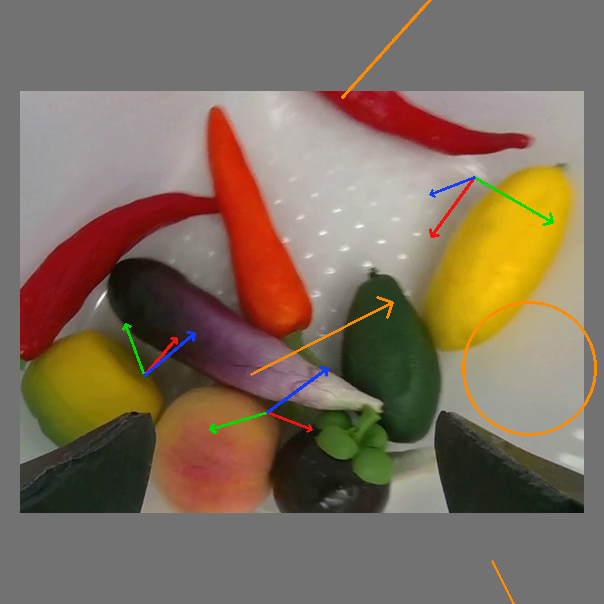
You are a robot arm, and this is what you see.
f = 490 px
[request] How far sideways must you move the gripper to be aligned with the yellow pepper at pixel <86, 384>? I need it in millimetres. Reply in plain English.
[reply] That's 107 millimeters to the left.
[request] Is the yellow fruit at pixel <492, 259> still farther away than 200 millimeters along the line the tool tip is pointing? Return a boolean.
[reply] False
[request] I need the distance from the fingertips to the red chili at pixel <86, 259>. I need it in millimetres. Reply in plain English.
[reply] 175 millimeters, roughly.
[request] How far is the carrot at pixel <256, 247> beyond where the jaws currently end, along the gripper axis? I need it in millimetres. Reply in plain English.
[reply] Something like 152 millimeters.
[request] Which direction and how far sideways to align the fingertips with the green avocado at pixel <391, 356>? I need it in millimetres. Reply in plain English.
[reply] I'd say 56 millimeters to the right.
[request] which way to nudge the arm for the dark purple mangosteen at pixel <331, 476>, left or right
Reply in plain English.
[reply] Confirmed: right.
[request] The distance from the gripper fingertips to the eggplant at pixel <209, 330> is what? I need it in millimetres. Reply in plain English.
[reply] About 135 millimeters.
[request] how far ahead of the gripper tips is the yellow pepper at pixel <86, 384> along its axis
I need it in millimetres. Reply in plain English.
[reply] Around 75 millimeters to go.
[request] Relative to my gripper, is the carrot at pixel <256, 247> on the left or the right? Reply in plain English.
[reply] My answer: left.
